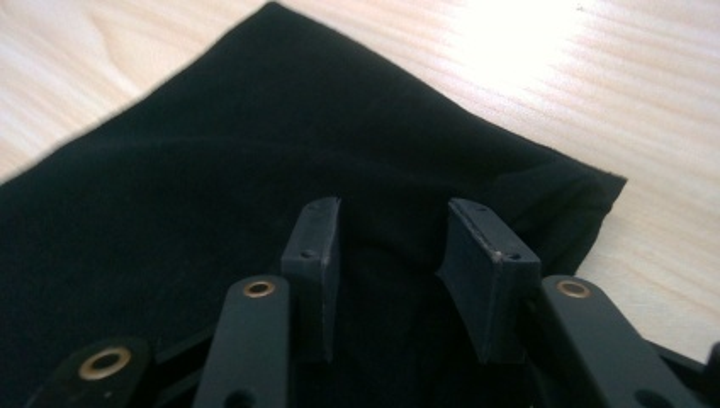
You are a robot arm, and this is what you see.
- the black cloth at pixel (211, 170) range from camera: 13.1cm
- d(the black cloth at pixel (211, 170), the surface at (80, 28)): 12.6cm
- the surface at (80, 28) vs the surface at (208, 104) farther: the surface at (80, 28)
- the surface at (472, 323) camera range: 8.1cm
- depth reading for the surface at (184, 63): 16.9cm
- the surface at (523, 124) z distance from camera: 14.6cm
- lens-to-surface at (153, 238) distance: 12.2cm
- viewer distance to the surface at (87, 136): 15.3cm
